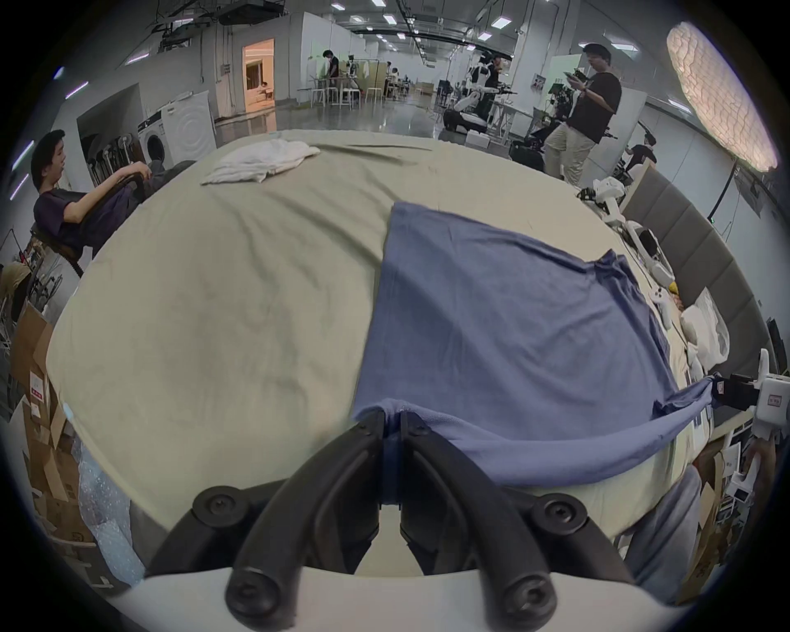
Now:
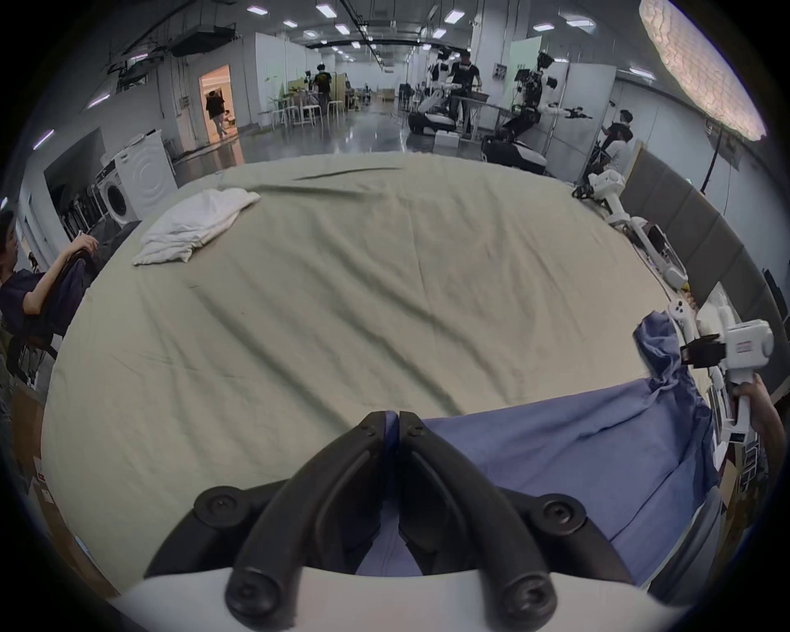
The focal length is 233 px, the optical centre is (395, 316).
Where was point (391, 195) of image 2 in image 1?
[424, 165]
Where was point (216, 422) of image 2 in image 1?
[286, 262]
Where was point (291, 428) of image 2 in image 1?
[346, 265]
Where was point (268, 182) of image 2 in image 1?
[325, 142]
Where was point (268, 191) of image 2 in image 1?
[326, 149]
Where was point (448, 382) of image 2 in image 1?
[452, 259]
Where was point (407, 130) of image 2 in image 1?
[440, 125]
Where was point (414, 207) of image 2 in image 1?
[440, 175]
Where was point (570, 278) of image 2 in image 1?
[552, 237]
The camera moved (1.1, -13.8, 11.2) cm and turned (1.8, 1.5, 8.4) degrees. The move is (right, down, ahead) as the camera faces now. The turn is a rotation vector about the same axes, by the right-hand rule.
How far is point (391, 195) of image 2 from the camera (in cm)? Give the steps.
Match in image 1: (424, 165)
Lens distortion: too large to triangulate
Depth by eye ≈ 41.0 cm
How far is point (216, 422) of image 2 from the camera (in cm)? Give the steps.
Match in image 1: (286, 262)
Lens distortion: too large to triangulate
Depth by eye ≈ 16.0 cm
